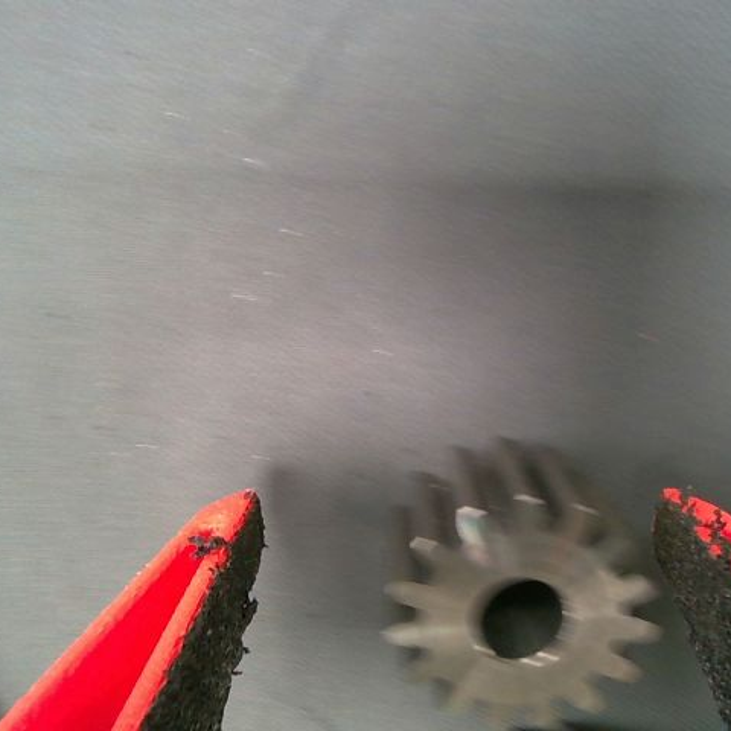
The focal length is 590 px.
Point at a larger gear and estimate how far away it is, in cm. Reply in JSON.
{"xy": [517, 600], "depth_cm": 9.4}
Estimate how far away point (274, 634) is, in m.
0.119
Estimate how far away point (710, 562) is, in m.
0.076
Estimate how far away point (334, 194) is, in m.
0.099
